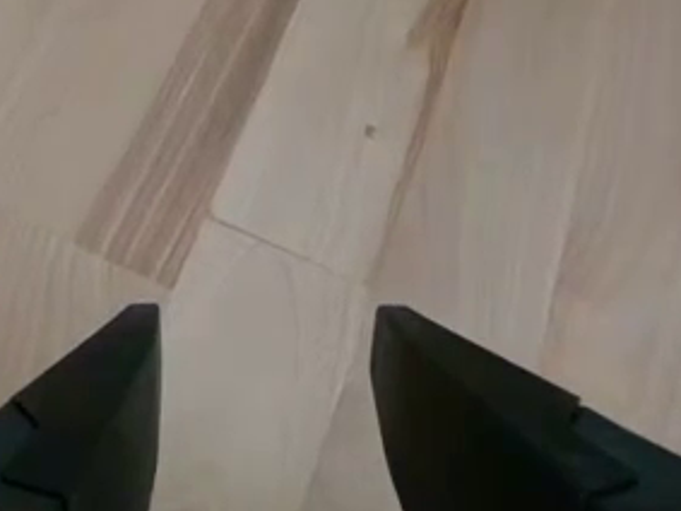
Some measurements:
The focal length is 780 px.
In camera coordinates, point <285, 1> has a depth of 8.9 inches.
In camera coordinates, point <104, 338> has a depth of 3.5 inches.
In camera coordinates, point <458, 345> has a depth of 3.8 inches.
